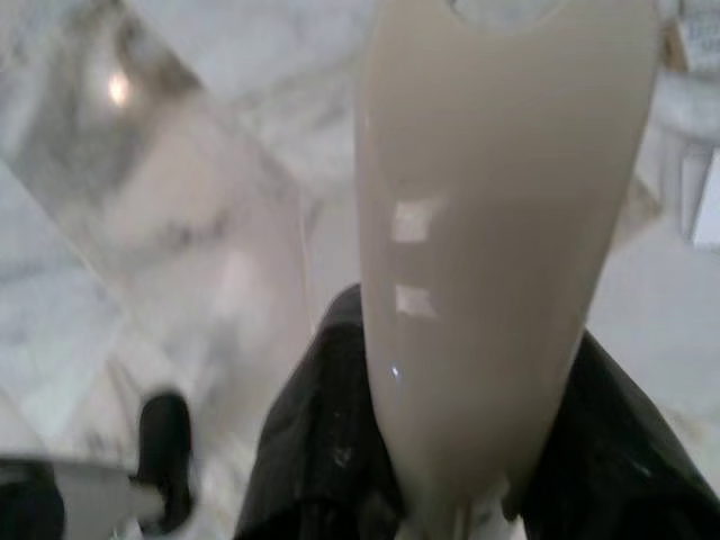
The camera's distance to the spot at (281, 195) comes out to 69 centimeters.
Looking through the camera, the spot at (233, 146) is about 70 centimeters away.
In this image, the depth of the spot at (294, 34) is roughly 73 centimeters.
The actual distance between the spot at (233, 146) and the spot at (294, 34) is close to 21 centimeters.
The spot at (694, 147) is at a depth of 68 centimeters.
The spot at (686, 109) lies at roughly 67 centimeters from the camera.
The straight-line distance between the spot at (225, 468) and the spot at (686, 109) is 85 centimeters.
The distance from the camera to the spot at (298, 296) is 67 centimeters.
